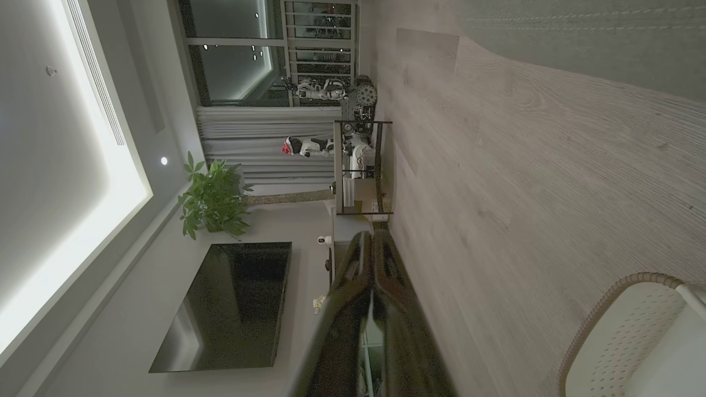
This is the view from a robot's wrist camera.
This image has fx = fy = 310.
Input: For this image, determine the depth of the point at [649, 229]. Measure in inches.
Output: 18.3 in.
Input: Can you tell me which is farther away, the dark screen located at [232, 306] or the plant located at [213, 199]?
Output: The plant.
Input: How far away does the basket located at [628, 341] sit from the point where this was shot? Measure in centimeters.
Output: 40.8 cm.
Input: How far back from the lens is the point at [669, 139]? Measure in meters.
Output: 0.426 m.
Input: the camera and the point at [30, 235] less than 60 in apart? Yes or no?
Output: No.
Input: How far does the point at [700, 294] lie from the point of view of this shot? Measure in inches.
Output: 11.3 in.
